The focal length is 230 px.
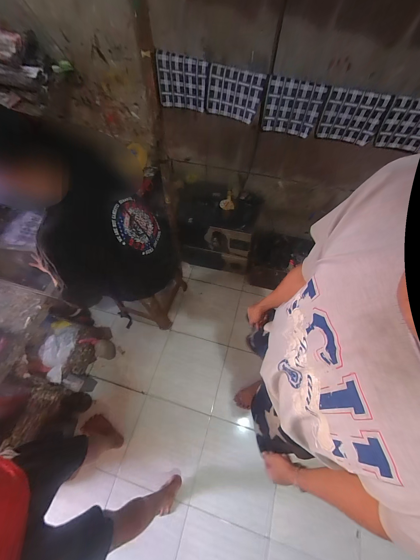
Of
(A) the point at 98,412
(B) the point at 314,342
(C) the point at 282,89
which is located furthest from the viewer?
(A) the point at 98,412

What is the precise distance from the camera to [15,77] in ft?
3.437

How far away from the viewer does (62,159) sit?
104.9cm

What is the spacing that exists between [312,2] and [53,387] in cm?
184.8

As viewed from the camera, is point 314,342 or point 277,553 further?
point 277,553

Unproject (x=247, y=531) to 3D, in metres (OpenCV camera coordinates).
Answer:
(0.190, 1.266, 1.143)

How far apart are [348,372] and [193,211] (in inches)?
48.89

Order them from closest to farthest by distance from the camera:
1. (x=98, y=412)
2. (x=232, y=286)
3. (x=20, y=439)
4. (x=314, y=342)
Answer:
(x=314, y=342) < (x=20, y=439) < (x=98, y=412) < (x=232, y=286)

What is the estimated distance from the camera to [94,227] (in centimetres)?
94.6

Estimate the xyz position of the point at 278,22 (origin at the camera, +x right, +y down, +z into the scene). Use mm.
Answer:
(214, -803, 711)

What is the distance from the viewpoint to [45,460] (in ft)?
2.264

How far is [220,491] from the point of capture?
121.6 cm

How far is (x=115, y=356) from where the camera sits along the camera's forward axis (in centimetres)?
155.4

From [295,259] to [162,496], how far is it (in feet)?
5.191

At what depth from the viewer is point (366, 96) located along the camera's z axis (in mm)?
682

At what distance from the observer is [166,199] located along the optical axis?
124.6cm

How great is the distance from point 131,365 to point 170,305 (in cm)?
47.5

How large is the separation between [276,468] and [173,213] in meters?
1.203

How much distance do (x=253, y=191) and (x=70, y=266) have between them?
1.077 metres

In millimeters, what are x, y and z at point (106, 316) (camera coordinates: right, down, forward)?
(-761, 268, 1679)

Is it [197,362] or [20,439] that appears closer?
[20,439]

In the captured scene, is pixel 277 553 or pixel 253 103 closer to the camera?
pixel 253 103

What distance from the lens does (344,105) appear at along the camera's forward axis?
2.333 ft
